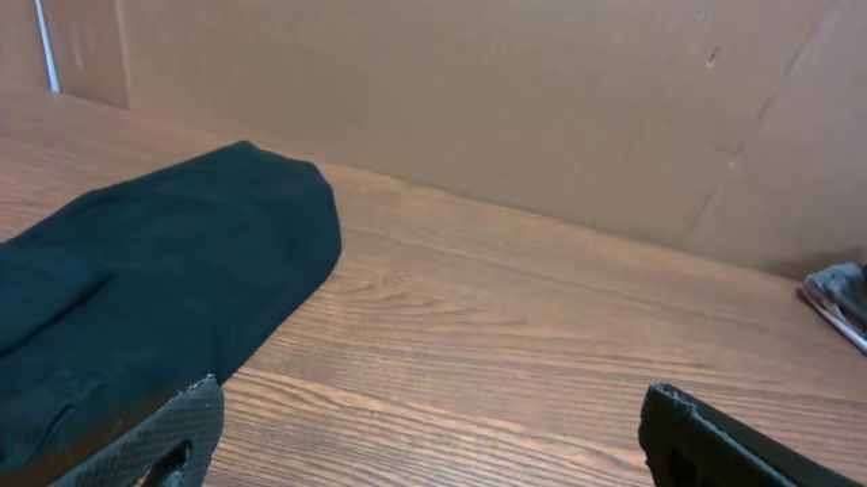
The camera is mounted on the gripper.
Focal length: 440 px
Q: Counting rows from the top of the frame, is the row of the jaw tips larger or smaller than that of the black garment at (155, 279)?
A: Larger
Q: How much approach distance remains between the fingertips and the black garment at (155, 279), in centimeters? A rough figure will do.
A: 21 cm
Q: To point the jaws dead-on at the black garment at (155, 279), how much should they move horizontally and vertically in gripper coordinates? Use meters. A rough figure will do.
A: Left 0.21 m, down 0.09 m
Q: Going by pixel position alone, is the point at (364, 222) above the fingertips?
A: Yes
